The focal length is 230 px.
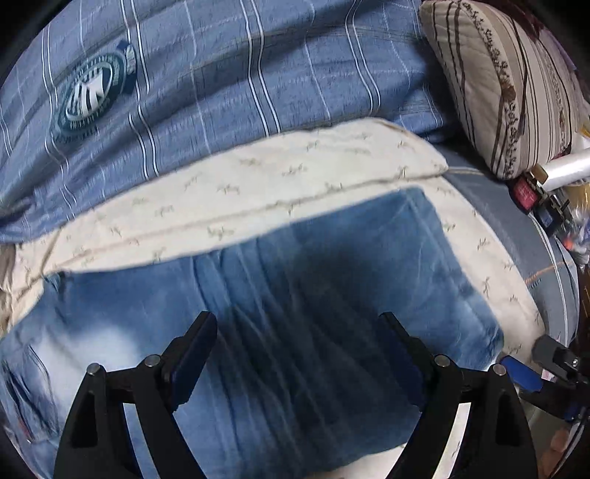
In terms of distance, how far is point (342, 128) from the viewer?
0.838 ft

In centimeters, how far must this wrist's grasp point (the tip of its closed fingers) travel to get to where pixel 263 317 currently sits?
2.1

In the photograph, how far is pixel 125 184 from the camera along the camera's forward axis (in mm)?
220

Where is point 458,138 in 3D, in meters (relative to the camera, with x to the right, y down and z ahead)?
(0.333, -0.232, 0.322)

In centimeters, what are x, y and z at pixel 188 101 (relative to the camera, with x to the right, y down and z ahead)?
(-12.8, -18.4, 20.8)

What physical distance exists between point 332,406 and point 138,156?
0.326 metres

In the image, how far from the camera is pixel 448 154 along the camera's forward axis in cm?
31.0

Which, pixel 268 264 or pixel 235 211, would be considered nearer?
pixel 268 264

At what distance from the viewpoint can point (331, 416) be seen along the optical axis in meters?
0.108

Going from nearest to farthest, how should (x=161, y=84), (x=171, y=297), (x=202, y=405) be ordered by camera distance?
(x=202, y=405) < (x=171, y=297) < (x=161, y=84)

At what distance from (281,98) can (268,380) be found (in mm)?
292

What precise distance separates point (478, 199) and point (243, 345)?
31.2cm

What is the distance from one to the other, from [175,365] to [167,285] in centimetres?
9.8

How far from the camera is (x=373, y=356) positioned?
121 millimetres

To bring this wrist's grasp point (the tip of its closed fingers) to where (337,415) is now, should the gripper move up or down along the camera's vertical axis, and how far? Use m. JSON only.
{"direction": "down", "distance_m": 0.062}

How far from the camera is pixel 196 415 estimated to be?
0.109 m

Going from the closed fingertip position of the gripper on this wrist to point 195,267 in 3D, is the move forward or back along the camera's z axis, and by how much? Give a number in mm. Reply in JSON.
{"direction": "forward", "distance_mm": 24}

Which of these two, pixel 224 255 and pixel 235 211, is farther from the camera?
pixel 235 211

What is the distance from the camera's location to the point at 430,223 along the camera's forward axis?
15.5 centimetres

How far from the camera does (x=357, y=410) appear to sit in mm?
107

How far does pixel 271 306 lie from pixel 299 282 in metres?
0.023

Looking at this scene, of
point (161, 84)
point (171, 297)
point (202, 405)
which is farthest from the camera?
point (161, 84)

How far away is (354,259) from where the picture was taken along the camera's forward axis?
0.495ft

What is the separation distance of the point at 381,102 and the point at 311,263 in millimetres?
282

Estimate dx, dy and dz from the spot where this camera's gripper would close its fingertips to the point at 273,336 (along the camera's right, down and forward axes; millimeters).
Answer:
(-12, 16, 1)

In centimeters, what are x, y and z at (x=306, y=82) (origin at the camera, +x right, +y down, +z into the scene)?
(1.6, -22.2, 23.3)
